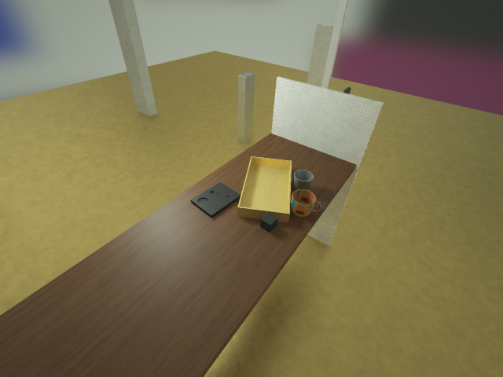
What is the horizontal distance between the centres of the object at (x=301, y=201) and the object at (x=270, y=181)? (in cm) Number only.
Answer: 19.1
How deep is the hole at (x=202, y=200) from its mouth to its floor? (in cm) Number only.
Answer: 0.7
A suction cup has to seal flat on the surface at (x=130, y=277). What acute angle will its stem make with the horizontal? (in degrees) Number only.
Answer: 90
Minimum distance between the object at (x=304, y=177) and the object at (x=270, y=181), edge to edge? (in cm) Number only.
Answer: 1.3
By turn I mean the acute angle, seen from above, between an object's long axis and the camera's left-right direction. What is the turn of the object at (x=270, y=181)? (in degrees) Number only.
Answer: 82
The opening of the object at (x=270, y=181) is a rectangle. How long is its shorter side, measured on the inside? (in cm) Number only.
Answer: 19.8
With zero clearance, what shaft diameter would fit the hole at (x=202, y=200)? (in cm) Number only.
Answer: 4.5
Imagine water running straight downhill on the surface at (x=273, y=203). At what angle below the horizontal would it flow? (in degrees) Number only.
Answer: 0
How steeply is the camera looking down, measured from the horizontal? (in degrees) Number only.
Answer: 40
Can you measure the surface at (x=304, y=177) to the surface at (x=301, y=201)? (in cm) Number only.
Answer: 14.4
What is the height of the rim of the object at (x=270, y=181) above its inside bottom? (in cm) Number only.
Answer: 4.6
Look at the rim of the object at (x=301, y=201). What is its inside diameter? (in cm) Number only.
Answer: 9.3
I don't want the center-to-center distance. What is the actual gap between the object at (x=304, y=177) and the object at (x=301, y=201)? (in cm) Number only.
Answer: 5.5
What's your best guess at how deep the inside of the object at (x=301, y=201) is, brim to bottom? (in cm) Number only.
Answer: 7.1
